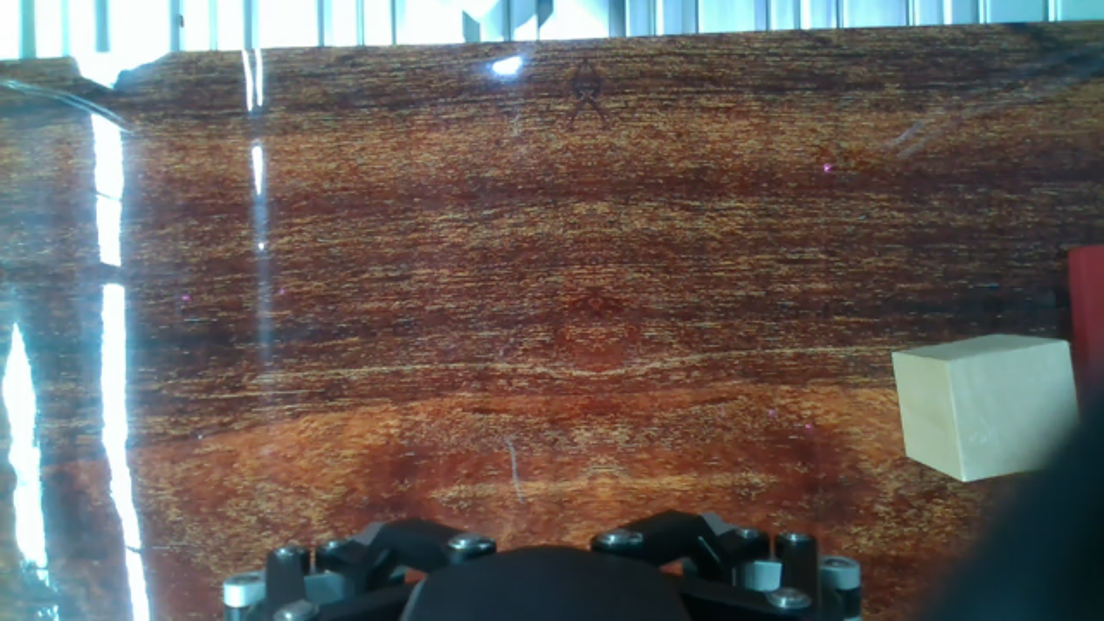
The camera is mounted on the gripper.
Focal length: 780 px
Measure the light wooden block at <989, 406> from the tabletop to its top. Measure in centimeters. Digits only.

6.1

